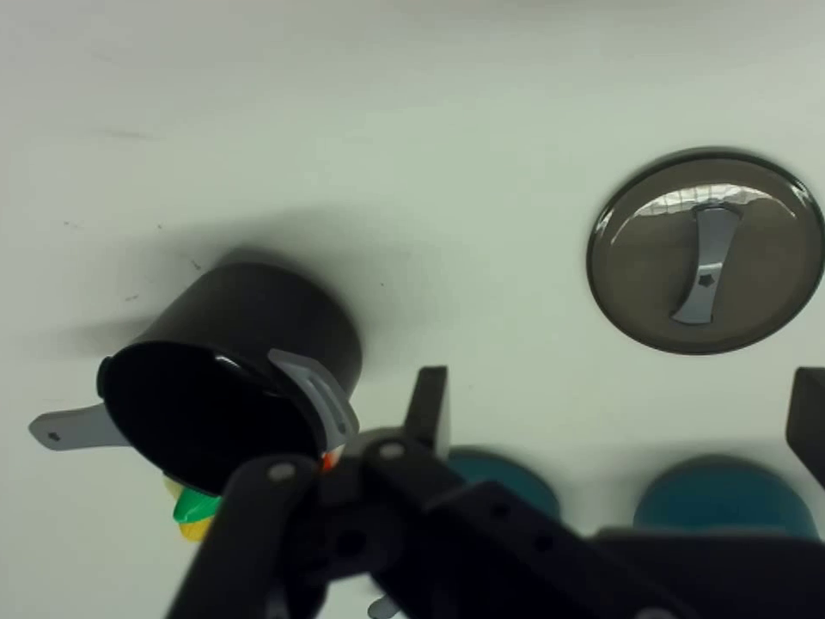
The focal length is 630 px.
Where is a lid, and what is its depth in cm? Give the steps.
Location: (709, 230)
Opposite edges: (606, 314), (808, 191)
Apparent size = √((808 − 606)² + (314 − 191)²) = 237 px
True size ≈ 11.3 cm
Depth = focal length × true size / apparent size = 630 × 11.3 / 237 = 30.0 cm
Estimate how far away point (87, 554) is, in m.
0.560
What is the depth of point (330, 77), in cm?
29.6
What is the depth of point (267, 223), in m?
0.344
